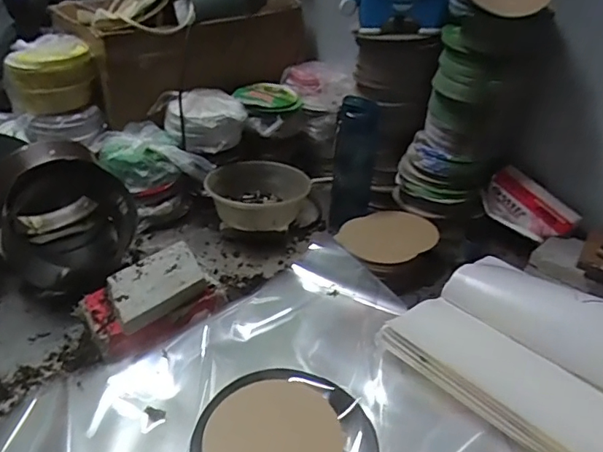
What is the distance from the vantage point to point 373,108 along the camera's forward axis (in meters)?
0.915

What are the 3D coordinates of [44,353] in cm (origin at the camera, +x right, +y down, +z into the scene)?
(-37.7, 18.8, 72.8)

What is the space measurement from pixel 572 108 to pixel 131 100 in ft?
2.824

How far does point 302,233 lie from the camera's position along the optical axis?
99.7cm

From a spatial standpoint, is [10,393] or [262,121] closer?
[10,393]

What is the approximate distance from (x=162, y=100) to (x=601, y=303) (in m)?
0.872

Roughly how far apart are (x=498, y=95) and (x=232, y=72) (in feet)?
1.984

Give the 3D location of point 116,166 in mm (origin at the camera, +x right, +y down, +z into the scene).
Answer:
(-359, -115, 970)

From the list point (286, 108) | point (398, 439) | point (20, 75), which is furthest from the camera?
point (286, 108)

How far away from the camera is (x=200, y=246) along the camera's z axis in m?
0.967

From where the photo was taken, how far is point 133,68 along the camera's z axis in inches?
41.82

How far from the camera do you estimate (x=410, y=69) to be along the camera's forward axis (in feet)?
2.960

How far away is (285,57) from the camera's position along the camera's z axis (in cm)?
118.4

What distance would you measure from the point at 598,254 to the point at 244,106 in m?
0.695

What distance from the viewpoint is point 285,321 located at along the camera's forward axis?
30.98 inches

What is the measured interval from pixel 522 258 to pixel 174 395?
2.140ft

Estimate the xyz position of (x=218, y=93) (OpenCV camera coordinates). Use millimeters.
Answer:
(-176, -280, 1066)

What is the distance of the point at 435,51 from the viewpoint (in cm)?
86.5

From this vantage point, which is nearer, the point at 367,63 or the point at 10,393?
the point at 10,393

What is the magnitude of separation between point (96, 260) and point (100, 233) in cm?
17.1

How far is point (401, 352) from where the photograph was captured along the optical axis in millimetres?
703

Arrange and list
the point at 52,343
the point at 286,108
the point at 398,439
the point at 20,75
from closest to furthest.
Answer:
1. the point at 398,439
2. the point at 52,343
3. the point at 20,75
4. the point at 286,108

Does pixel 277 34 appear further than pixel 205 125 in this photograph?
Yes
